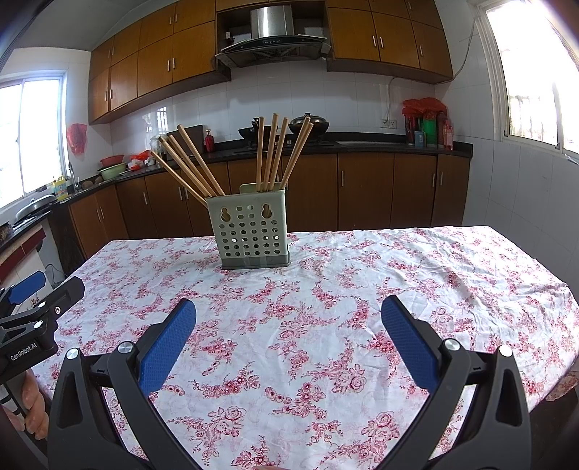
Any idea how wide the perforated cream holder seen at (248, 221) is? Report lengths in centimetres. About 12.2 centimetres.
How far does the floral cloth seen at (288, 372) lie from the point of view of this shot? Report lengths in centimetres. About 20.0 centimetres.
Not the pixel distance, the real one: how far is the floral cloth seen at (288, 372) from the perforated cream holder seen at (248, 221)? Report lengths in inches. About 9.2 inches.
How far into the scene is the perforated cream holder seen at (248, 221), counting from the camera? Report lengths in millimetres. About 351 millimetres.
